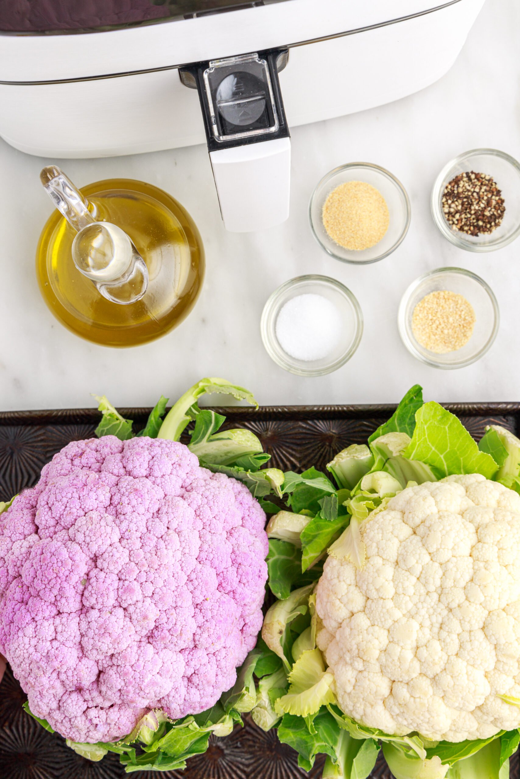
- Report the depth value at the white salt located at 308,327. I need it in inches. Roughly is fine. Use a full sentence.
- From the viewpoint of this photo, the white salt located at 308,327 is 21 inches away.
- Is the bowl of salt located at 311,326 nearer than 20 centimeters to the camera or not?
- Nope.
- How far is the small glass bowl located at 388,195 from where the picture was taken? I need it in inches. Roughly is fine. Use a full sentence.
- Measured from the camera, the small glass bowl located at 388,195 is 22 inches away.
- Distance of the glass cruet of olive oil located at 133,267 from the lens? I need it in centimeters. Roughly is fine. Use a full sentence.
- The estimated depth of the glass cruet of olive oil located at 133,267 from the camera is 48 centimeters.
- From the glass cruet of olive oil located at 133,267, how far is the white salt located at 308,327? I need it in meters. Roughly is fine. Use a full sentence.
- From the glass cruet of olive oil located at 133,267 to the white salt located at 308,327 it is 0.13 meters.
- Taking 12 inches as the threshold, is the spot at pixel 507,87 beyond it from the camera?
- Yep.
